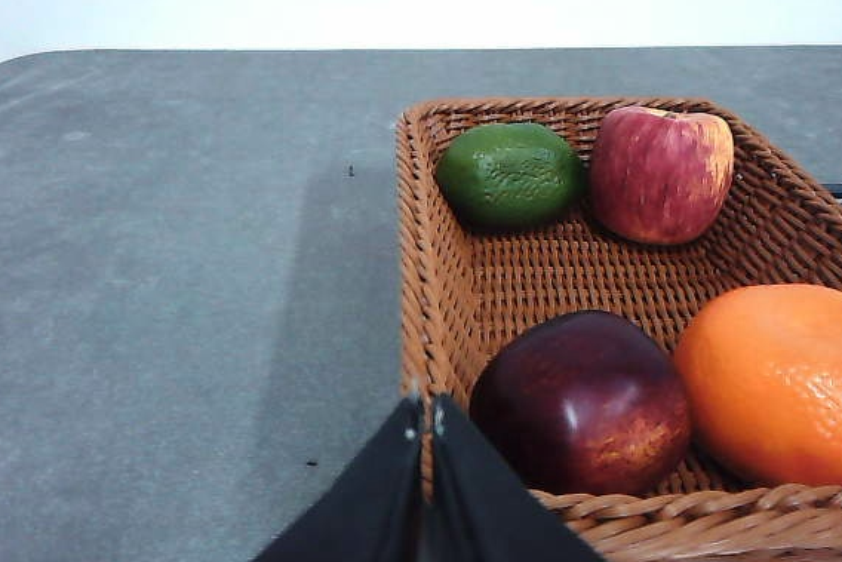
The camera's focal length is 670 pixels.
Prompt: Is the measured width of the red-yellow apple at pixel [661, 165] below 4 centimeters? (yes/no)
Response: No

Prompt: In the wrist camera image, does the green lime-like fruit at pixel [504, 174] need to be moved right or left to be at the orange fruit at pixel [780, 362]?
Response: right

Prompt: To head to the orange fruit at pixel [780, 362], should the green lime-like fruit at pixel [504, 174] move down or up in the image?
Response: down

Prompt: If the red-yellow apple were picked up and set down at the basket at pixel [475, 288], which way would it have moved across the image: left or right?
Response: left

